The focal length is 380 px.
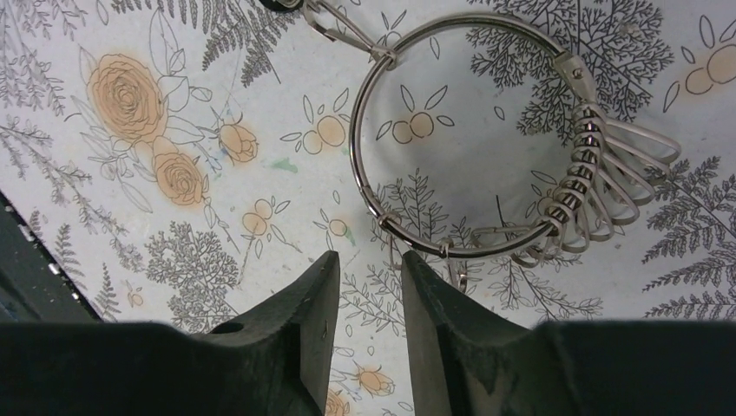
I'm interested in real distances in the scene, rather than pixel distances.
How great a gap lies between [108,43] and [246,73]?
0.219 ft

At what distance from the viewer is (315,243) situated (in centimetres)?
17.5

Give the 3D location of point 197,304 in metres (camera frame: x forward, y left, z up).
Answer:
(0.209, 0.097, -0.052)

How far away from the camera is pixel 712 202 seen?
131 millimetres

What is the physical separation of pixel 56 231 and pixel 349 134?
0.188 meters

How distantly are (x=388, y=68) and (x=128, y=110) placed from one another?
124 mm

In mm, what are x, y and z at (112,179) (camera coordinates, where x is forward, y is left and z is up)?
(189, 132, 17)

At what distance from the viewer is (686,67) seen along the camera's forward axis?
0.387 ft

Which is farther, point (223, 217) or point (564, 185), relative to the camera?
point (223, 217)

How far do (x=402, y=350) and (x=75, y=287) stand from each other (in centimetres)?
20.3

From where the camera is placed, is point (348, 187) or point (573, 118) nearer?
point (573, 118)

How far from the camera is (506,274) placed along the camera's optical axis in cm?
15.9

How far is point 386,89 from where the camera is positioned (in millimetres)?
142

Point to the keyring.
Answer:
(354, 147)

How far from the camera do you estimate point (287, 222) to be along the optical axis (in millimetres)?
174

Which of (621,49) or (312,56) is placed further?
(312,56)

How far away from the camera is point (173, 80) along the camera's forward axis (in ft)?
0.528

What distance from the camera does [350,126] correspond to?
0.146 m
